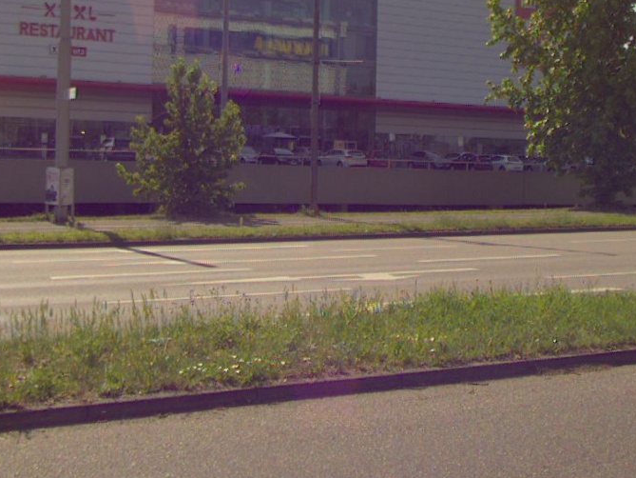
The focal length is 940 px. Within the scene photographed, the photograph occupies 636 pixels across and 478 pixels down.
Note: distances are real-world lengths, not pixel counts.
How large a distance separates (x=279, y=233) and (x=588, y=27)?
1544cm

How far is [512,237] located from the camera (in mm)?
19469

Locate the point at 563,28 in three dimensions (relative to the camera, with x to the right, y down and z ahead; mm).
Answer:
(8550, -7114, 32753)

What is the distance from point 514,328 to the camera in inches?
270

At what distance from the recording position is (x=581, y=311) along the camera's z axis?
25.2 feet

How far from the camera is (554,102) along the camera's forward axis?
30931 mm

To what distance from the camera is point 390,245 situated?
57.1 ft

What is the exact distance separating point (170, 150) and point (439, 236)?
9.10 m

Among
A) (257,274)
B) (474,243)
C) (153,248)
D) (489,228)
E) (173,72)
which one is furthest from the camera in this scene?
(173,72)

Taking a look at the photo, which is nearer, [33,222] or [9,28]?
[33,222]

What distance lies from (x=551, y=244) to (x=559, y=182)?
22.1 m

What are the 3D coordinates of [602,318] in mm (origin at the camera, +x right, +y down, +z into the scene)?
(2166, 572, 7346)

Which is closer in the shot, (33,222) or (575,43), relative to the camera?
(33,222)

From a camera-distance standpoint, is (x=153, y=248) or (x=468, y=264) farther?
(x=153, y=248)

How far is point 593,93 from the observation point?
33.1 metres

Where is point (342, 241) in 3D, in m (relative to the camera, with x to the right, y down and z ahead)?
(0.47, 0.02, 18.48)

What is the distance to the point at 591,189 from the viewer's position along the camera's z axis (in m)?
32.9

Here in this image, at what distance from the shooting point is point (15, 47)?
255ft

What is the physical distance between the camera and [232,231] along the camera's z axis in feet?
65.2

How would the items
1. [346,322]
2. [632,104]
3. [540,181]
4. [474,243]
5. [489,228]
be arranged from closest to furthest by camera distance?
1. [346,322]
2. [474,243]
3. [489,228]
4. [632,104]
5. [540,181]

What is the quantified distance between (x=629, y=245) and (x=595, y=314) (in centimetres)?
1039

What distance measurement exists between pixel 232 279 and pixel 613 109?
77.5 ft

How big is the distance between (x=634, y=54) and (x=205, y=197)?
1397cm
